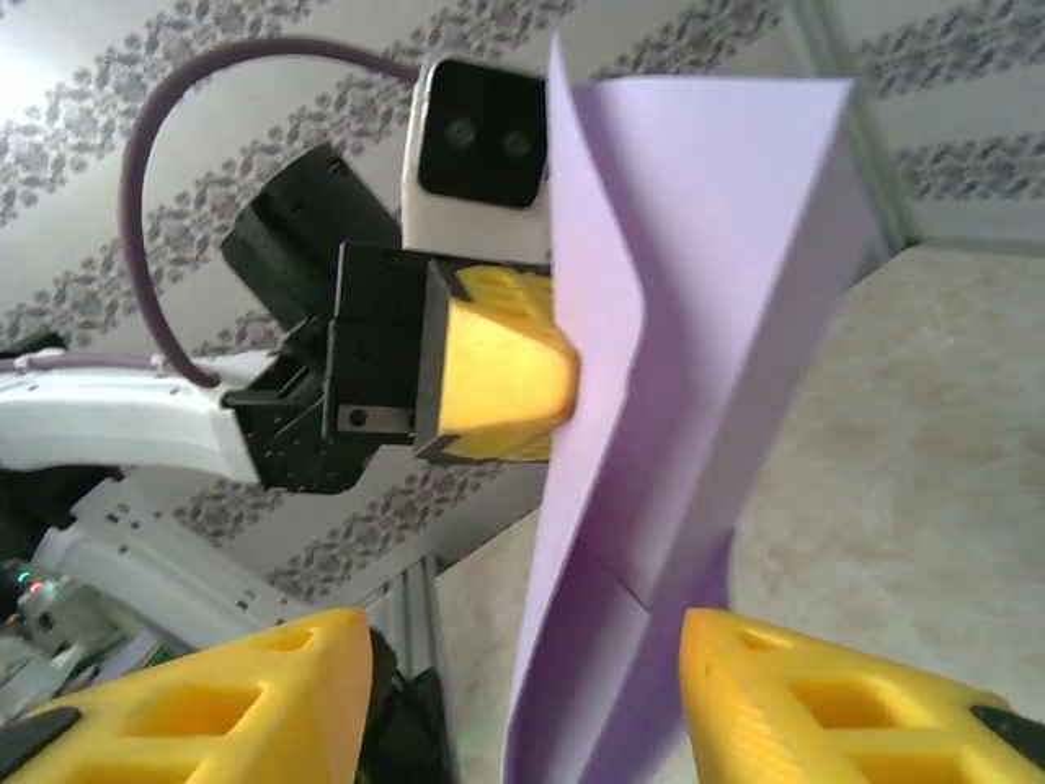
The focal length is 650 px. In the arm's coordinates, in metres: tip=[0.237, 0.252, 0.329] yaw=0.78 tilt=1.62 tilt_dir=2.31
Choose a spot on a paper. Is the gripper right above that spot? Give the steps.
Paper: pixel (702, 311)
Spot straight below the gripper: below the image
Offset right in the image ~ 0.048 m
Offset up in the image ~ 0.038 m
Image right, in the arm's axes = (cos(yaw), sin(yaw)) = (cos(0.78), sin(0.78)) = (0.711, 0.703)
Image up, in the arm's axes = (-sin(yaw), cos(yaw)) = (-0.703, 0.711)
Move = offset right * image right + offset up * image up = 0.048 * (0.711, 0.703) + 0.038 * (-0.703, 0.711) = (0.007, 0.061) m
Target = tip + move = (0.237, 0.252) + (0.007, 0.061) = (0.244, 0.313) m
Distance to move = sqrt(0.007**2 + 0.061**2) = 0.061 m
Lined up (within 0.02 m)? 0.061 >= 0.02, so no
